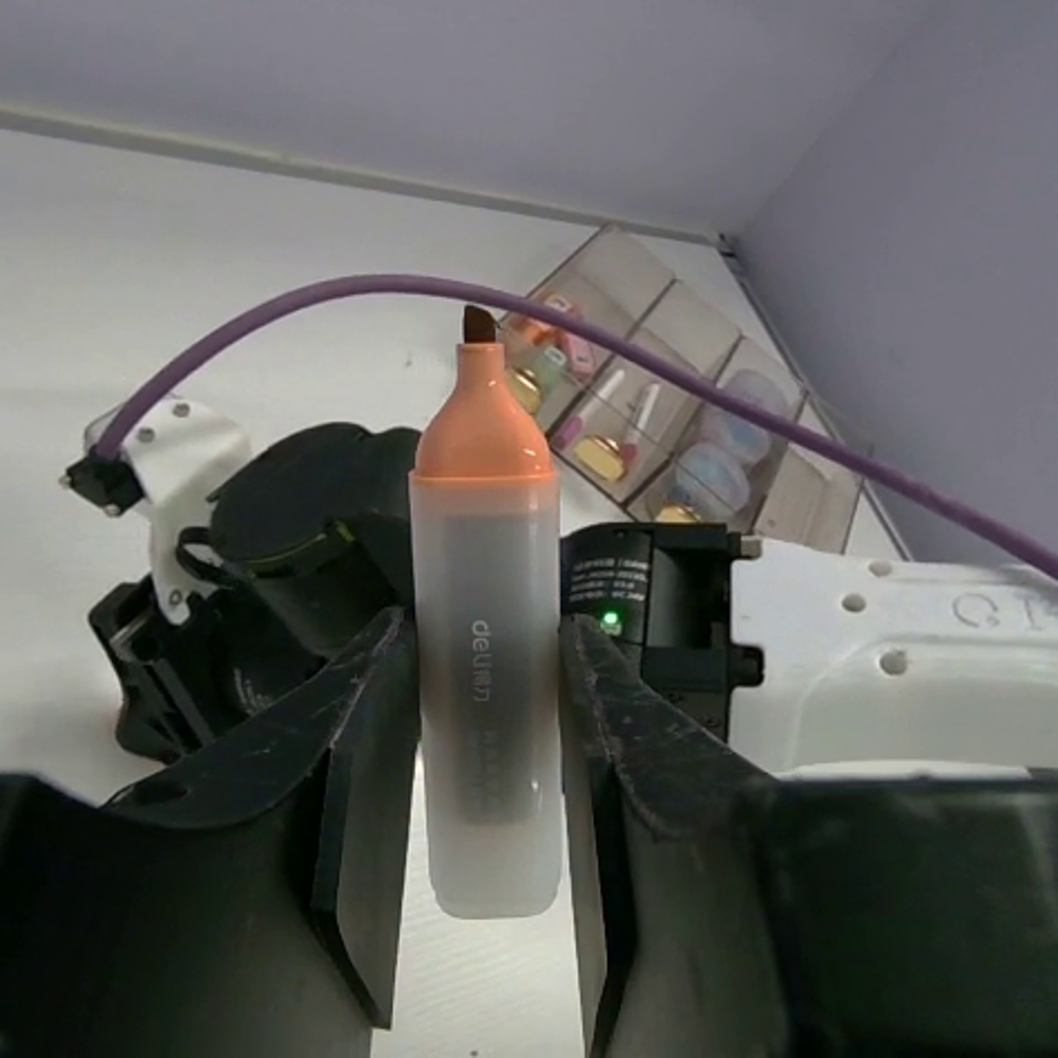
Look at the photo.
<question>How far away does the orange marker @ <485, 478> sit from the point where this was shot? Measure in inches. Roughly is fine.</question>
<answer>5 inches</answer>
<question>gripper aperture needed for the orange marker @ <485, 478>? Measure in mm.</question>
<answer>23 millimetres</answer>
